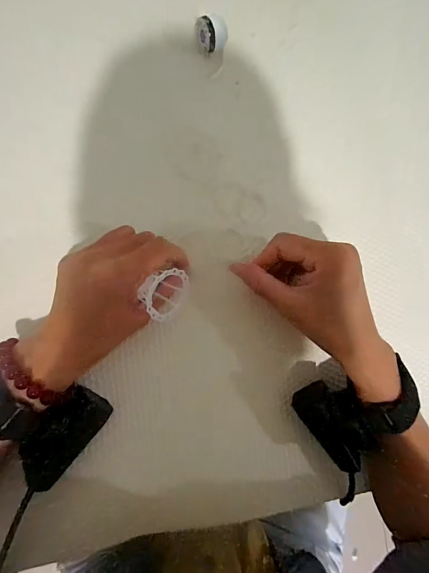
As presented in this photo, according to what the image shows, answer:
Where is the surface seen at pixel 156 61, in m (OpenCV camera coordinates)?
(-0.055, -0.213, 0.285)

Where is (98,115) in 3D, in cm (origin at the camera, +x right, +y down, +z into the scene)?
(-9.8, -14.5, 25.4)

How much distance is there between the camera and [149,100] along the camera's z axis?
0.272m

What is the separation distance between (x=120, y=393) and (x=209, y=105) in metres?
0.273

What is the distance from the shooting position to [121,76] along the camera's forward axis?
0.893 ft

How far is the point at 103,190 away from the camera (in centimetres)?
25.0

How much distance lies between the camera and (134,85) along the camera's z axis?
0.273m

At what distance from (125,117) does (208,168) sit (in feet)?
0.274

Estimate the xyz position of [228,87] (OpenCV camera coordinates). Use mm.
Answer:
(13, -188, 284)

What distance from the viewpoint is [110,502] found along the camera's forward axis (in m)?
0.252

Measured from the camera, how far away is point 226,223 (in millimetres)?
272

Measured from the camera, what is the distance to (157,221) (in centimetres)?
26.2

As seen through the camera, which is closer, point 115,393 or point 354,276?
point 354,276

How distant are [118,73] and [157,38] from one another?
62 millimetres

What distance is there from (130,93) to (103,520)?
37.0 cm

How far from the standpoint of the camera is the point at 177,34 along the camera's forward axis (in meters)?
0.298

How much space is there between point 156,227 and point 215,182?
68 mm

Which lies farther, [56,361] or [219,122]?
[219,122]

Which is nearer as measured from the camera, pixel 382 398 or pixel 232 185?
pixel 382 398

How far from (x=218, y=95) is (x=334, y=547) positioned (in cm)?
60.9

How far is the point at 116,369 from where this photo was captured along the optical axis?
0.258 metres
